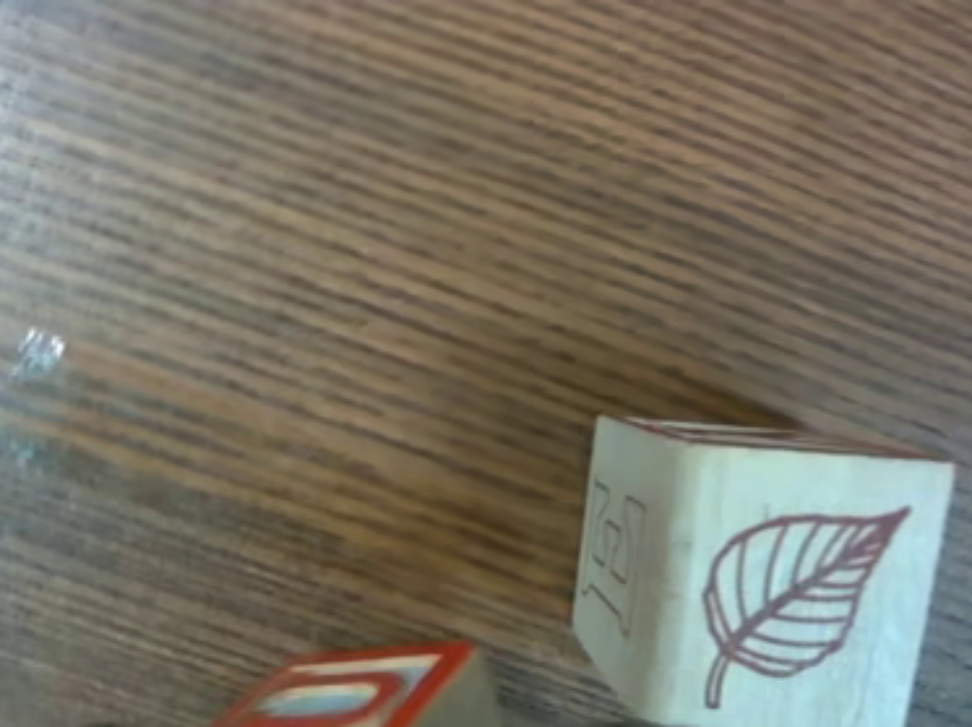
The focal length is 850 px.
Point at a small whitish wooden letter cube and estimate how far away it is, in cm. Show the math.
Pixel: (764, 530)
Opposite edges: (582, 559), (926, 602)
Size in pixels = √((926 - 582)² + (602 - 559)²) = 347 px
Actual size ≈ 3.8 cm
Depth = focal length × actual size / size in pixels = 850 × 3.8 / 347 = 9.3 cm
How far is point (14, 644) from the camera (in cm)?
11.9
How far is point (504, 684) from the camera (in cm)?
12.1
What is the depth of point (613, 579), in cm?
10.0
